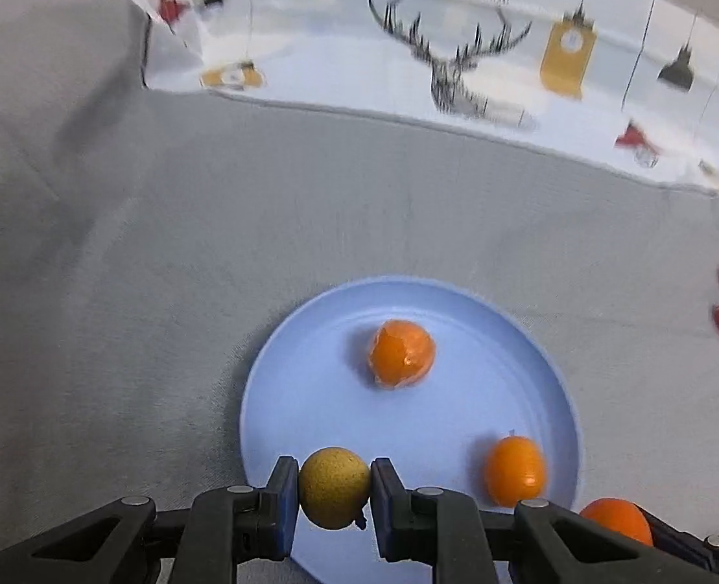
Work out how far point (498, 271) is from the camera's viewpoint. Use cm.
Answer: 35.2cm
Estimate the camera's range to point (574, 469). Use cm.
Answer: 24.3cm
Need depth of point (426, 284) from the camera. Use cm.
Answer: 29.9cm
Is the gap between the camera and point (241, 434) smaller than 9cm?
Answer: No
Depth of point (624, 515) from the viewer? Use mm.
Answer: 142mm
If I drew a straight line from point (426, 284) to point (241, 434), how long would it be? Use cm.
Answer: 14.5cm
